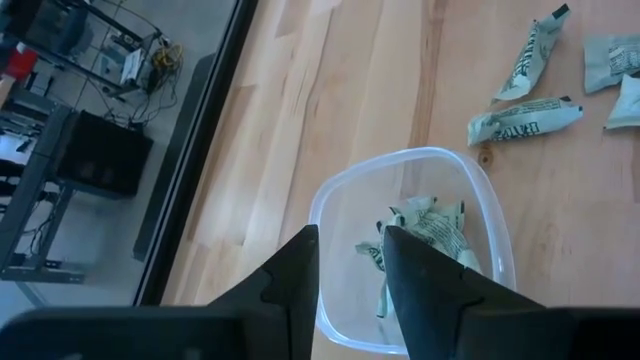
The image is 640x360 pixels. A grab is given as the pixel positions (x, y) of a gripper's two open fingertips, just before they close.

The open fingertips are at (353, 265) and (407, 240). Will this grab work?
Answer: Yes

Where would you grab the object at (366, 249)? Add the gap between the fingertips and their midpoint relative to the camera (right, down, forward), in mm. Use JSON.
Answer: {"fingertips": [[356, 254], [410, 255]], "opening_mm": 35, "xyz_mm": [35, 43, 194]}

